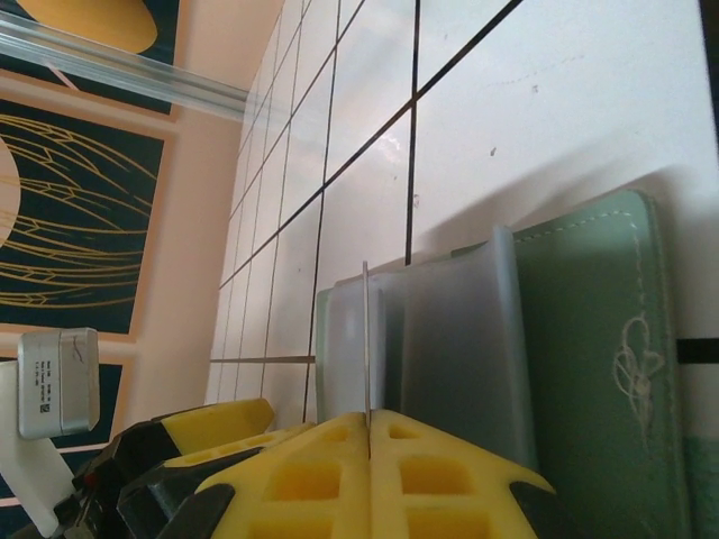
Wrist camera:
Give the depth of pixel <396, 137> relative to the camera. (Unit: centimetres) 18.4
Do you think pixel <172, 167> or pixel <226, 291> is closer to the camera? pixel <226, 291>
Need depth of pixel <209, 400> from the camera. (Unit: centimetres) 55.8
